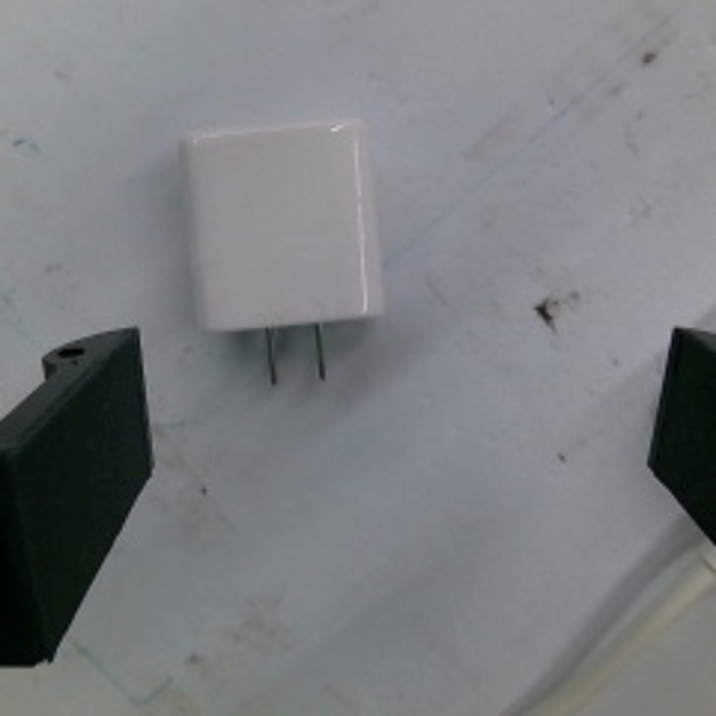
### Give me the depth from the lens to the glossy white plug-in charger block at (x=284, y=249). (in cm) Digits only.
15.4

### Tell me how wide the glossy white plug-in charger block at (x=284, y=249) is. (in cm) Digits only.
4.3

